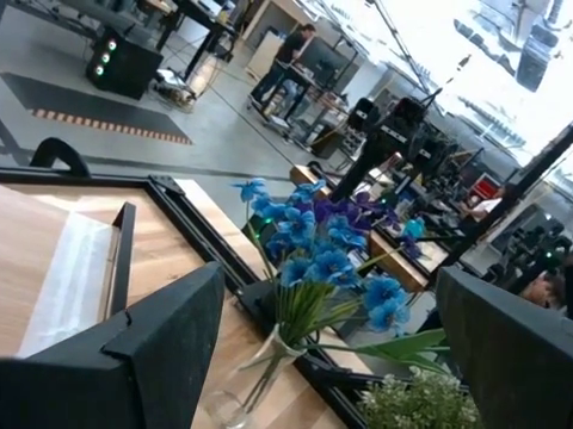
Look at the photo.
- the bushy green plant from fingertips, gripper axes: right: 146 millimetres; down: 318 millimetres; forward: 266 millimetres
